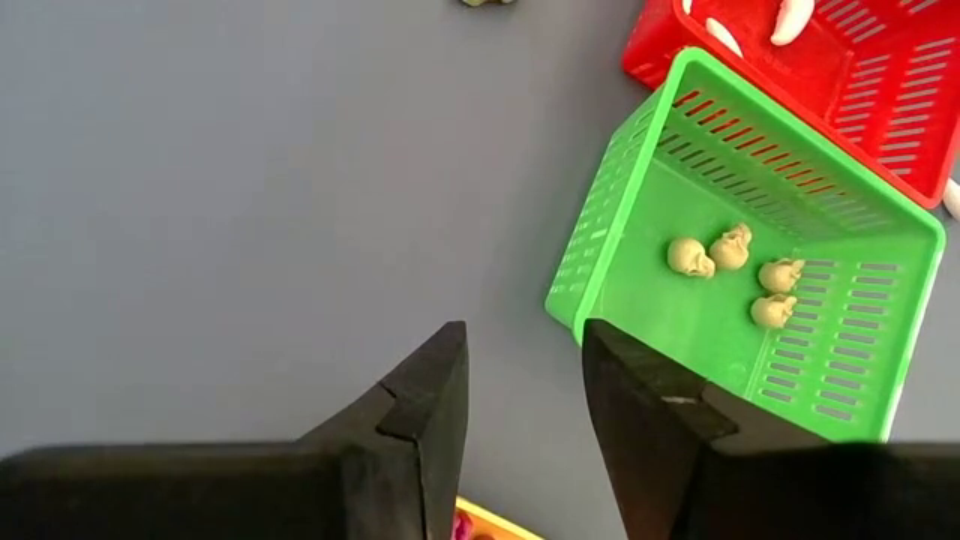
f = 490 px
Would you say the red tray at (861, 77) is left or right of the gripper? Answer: right
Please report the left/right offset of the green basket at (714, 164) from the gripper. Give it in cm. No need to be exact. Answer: right by 10 centimeters
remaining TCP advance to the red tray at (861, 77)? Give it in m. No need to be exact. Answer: 0.18 meters
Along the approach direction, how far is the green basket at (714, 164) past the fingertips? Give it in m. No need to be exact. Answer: 0.12 meters
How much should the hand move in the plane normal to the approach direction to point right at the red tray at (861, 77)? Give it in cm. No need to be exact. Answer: right by 19 centimeters, then up by 6 centimeters
